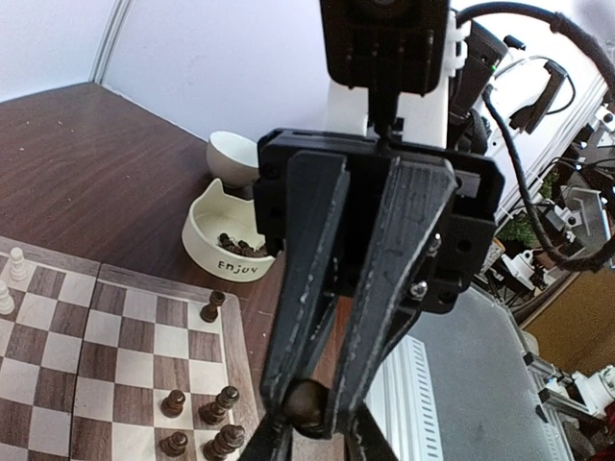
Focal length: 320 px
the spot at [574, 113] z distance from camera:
542 millimeters
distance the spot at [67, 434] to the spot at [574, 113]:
948 millimeters
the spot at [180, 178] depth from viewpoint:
475 millimeters
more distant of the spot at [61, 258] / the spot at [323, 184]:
the spot at [61, 258]
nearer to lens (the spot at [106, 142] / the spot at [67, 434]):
the spot at [67, 434]
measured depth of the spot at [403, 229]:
85 millimeters
